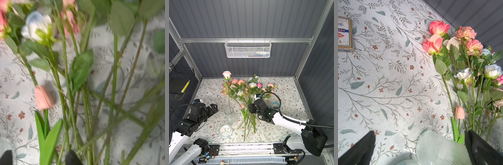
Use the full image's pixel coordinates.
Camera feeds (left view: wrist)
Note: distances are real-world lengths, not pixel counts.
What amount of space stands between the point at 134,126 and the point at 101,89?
0.217ft

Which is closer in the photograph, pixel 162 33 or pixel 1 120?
pixel 162 33

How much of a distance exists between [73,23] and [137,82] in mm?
148

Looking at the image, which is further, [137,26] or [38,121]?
[137,26]

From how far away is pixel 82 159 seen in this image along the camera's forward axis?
20.5 centimetres

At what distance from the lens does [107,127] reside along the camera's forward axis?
208mm

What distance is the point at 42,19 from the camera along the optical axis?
24.1 centimetres

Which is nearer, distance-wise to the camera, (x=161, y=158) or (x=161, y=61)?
(x=161, y=158)

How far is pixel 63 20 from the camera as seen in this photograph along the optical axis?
0.26 meters

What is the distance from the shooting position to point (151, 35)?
0.815 ft

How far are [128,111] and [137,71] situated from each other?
0.06 meters

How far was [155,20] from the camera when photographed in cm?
25.6

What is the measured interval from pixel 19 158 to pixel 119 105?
203 millimetres

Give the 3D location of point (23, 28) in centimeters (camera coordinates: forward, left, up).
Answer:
(24.4, 11.9, 10.6)

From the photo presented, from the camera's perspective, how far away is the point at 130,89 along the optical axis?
0.23 metres

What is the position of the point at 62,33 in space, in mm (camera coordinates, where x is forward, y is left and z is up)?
(238, 39, 84)

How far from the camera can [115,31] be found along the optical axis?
222 millimetres
